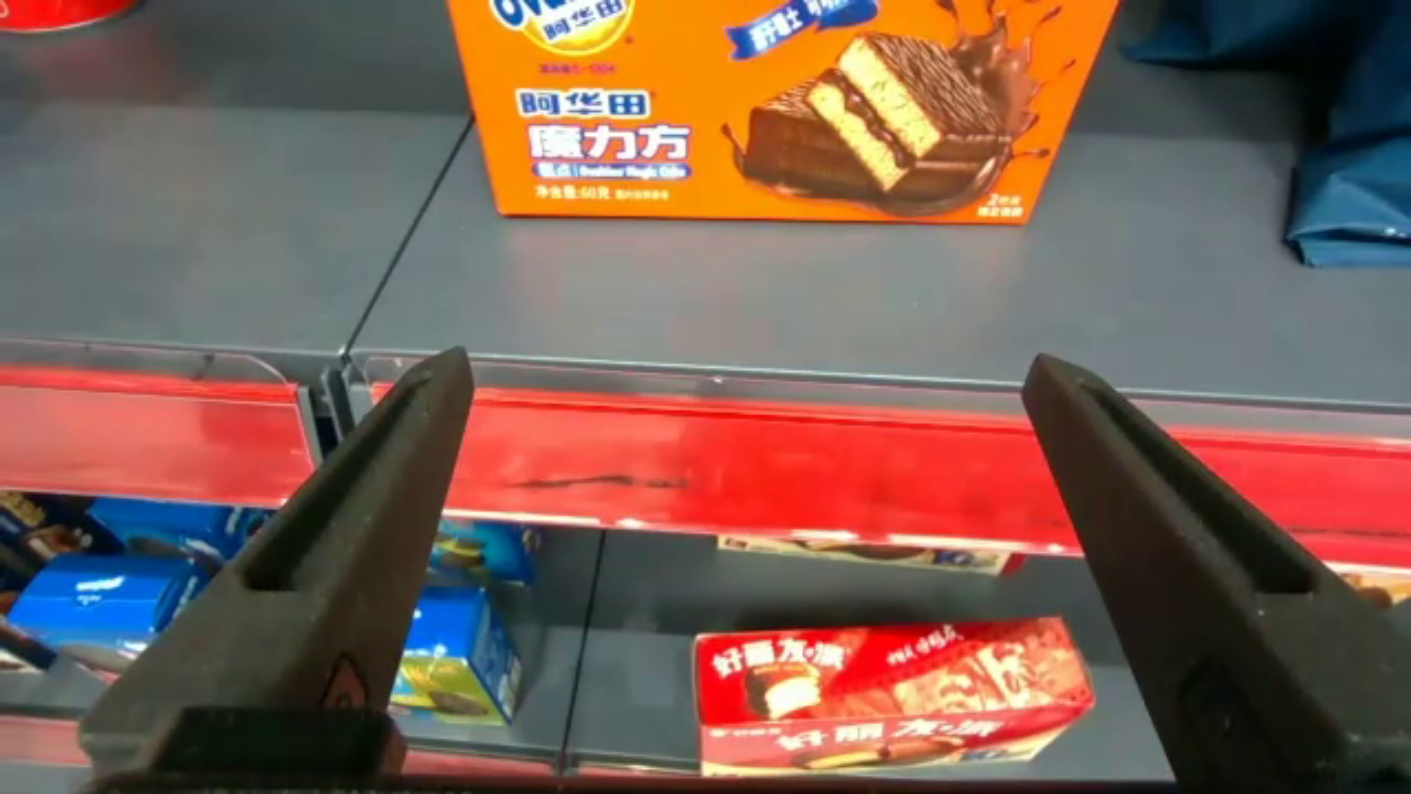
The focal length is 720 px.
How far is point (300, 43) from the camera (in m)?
0.32
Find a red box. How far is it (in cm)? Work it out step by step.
Location: (896, 689)
Edge pixels: (695, 706), (1091, 685)
Size in the image = sqrt((1091 - 695)**2 + (706 - 685)**2) = 397 px
True size ~ 24.1 cm
Distance = focal length * true size / size in the image = 720 * 24.1 / 397 = 43.7 cm
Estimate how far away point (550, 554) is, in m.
0.60
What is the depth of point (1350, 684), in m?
0.07
